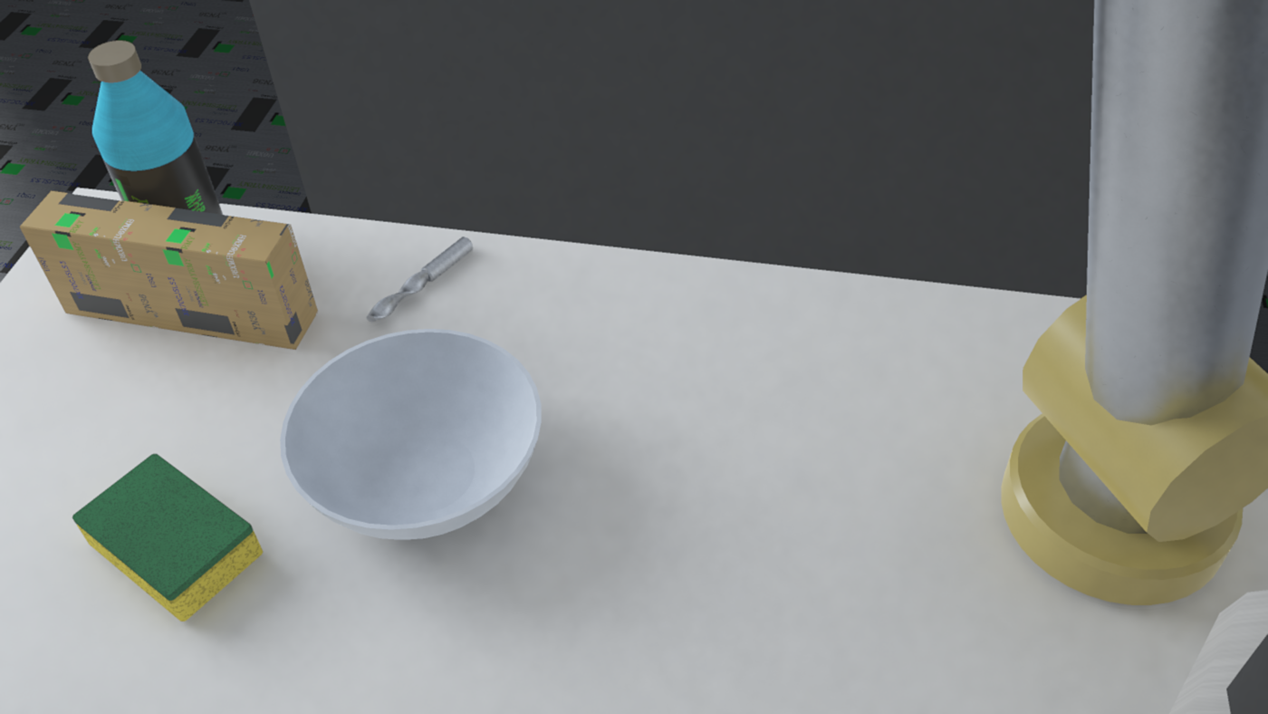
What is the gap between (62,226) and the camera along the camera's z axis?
0.82 metres

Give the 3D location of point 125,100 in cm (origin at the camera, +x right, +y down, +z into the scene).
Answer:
(-34.1, -17.2, 79.8)

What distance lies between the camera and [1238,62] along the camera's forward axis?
0.42 meters

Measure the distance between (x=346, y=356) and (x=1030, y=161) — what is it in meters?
0.76

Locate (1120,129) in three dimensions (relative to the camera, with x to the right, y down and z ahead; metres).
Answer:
(0.193, -0.090, 0.470)

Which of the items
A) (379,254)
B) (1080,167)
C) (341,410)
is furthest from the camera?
(1080,167)

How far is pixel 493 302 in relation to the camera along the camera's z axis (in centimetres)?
87.8

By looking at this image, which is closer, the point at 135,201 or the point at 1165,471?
the point at 1165,471

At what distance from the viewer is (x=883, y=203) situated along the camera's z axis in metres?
1.28

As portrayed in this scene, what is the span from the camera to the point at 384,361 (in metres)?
0.79

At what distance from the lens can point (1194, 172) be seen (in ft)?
1.52

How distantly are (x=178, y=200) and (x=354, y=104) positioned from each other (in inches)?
19.77

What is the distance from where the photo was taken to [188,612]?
697 mm

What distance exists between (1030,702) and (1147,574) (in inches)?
3.89

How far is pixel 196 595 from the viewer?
696 mm

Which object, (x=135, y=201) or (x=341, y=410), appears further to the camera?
(x=135, y=201)

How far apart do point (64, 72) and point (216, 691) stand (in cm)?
246.8
